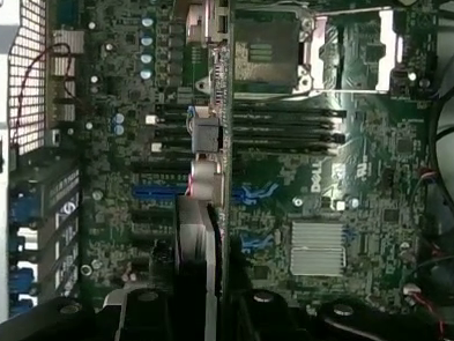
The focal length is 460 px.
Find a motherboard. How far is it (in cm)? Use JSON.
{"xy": [329, 60], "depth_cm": 36.1}
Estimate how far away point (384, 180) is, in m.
0.369
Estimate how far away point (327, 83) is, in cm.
36.1
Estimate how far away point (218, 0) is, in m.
0.139
